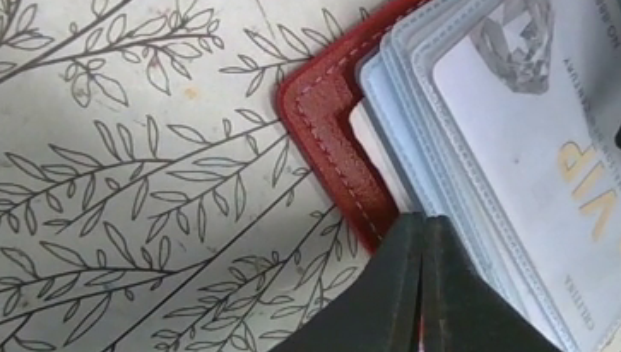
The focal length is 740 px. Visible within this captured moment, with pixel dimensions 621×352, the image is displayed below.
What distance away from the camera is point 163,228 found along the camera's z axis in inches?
5.15

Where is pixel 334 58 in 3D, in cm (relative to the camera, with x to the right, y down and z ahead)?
(0.5, -2.2, 13.9)

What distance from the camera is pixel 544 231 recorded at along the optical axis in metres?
0.15

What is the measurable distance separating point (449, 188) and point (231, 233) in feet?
0.14

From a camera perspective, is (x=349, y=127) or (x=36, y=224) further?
(x=349, y=127)

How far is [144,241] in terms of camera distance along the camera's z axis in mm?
130

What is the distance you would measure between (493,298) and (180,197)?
59mm

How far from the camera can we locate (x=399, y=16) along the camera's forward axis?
14.5 cm

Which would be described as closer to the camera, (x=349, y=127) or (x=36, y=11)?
(x=36, y=11)

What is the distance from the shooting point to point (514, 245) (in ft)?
0.50

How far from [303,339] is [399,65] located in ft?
0.21

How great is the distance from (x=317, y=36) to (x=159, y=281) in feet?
0.17

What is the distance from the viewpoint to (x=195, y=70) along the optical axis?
12.9 cm

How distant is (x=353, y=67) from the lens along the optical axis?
0.14 meters

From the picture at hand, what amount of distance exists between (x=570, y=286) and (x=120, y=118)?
102 mm

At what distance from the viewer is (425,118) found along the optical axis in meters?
0.14

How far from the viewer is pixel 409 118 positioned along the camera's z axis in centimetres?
13.9

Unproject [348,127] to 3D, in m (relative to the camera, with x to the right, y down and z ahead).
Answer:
(0.008, -0.009, 0.142)

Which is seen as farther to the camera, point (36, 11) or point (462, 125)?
point (462, 125)

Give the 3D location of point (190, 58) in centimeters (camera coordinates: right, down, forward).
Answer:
(-2.0, -2.0, 12.8)
